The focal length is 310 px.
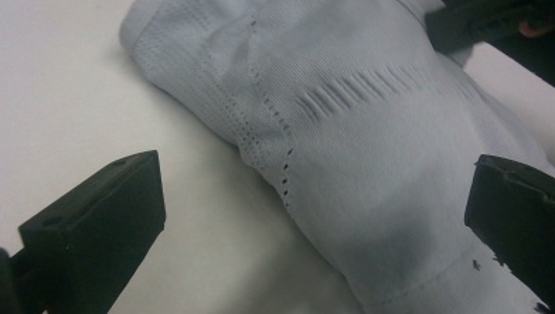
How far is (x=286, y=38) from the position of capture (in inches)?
6.07

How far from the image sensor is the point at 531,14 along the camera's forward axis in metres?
0.133

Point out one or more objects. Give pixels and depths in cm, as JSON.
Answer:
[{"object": "garment", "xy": [382, 125], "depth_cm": 11.8}]

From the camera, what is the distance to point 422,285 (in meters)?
0.122

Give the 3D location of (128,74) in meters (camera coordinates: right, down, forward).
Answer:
(-0.099, -0.055, 0.205)

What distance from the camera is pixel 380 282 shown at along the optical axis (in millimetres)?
129

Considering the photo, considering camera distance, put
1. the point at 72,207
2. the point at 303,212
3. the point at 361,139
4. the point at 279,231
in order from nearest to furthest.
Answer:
the point at 72,207
the point at 361,139
the point at 303,212
the point at 279,231

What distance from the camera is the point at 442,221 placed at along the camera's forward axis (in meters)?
0.120

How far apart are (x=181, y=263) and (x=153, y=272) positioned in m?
0.013

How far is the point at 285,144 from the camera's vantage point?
14.3 centimetres

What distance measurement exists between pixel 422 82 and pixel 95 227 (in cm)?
13.2

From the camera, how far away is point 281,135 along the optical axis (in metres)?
0.144

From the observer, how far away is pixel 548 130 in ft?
0.902

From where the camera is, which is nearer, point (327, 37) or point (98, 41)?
point (327, 37)

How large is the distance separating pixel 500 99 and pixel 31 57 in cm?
37.7

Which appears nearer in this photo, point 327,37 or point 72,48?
point 327,37

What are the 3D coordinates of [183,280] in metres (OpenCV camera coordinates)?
(-0.044, 0.058, 0.146)

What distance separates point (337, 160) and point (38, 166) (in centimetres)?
15.1
